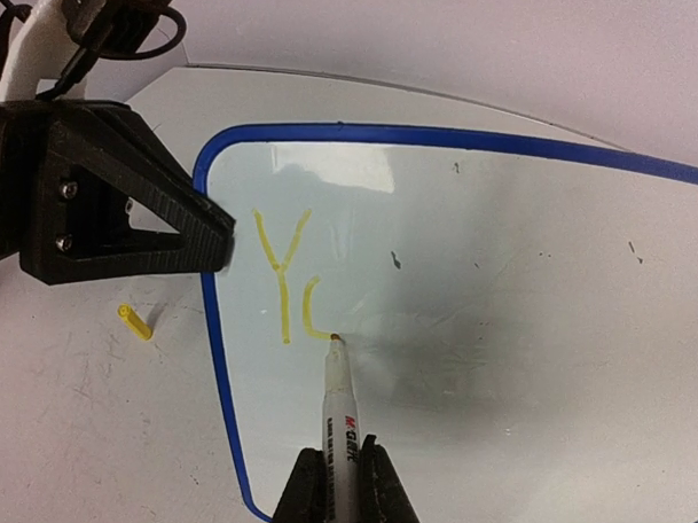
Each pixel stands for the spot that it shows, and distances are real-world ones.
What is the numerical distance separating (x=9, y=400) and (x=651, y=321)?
0.47 m

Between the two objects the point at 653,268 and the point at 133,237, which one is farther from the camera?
the point at 133,237

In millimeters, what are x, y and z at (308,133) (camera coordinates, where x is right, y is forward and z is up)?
(-12, 119, 40)

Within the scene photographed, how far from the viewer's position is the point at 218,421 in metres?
0.26

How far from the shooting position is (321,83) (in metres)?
0.55

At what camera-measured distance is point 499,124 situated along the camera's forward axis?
454 mm

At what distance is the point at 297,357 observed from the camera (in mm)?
147

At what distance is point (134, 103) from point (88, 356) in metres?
0.49

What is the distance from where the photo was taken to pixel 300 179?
12.4cm

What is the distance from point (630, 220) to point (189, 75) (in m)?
0.73

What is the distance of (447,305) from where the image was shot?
0.13m

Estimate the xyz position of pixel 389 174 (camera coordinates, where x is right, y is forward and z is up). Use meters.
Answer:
(0.012, 0.119, 0.027)

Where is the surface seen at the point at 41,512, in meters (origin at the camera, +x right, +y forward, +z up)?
(-0.244, 0.202, -0.199)

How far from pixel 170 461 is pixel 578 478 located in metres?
0.25

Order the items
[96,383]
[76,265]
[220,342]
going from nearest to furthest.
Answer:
[76,265]
[220,342]
[96,383]

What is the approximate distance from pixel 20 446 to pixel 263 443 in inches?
10.54

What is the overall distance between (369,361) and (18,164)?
14.6cm

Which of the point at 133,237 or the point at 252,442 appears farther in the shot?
the point at 252,442

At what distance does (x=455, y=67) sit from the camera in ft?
1.65

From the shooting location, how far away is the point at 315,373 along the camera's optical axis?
14.9 cm

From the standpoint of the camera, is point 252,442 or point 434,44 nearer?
point 252,442

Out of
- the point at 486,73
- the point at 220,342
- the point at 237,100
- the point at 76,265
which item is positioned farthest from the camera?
the point at 237,100

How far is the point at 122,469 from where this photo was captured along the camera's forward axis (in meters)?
0.23
